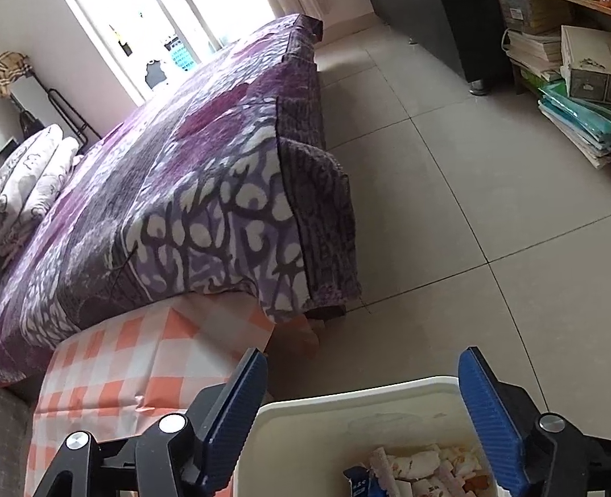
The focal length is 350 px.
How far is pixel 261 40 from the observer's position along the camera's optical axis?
104.0 cm

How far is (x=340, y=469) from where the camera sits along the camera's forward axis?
379 mm

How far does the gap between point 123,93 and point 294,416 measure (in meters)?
2.725

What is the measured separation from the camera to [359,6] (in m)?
1.868

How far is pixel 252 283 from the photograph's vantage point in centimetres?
48.9

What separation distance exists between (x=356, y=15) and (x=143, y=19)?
1561 mm

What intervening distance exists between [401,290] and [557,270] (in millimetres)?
285

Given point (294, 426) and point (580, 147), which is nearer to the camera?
point (294, 426)

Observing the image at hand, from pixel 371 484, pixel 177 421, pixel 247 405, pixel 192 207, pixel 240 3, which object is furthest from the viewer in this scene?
pixel 240 3

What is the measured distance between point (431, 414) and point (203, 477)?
0.268 meters

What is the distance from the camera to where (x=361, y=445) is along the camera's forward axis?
35.3cm

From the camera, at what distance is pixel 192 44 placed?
83.10 inches

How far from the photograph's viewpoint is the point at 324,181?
1.478 feet

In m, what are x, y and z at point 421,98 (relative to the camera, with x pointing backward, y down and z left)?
(-1.031, -0.497, -0.361)

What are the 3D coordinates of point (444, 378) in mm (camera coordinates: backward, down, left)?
(-234, 97, -101)

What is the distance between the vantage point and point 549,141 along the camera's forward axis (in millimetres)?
660

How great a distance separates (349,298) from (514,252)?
0.317 meters

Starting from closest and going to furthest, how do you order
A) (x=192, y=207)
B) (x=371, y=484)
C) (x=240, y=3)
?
(x=371, y=484) → (x=192, y=207) → (x=240, y=3)

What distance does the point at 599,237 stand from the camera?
1.528ft

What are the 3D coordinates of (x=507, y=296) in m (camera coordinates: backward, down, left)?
(-0.503, 0.078, -0.329)

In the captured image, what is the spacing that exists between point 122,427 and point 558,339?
63.0 centimetres

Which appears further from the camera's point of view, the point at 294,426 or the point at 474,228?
the point at 474,228

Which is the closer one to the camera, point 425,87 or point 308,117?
point 308,117
